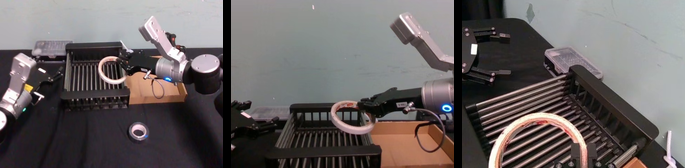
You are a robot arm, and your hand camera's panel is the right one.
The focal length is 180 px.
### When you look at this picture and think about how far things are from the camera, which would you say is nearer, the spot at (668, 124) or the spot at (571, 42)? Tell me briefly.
The spot at (668, 124), I think.

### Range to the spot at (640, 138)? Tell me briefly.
10.5 inches from the camera.

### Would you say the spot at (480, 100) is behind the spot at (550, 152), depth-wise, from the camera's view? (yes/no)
yes

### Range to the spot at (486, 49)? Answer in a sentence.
That's 21.8 inches.

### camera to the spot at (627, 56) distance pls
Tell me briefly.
15.1 inches from the camera.

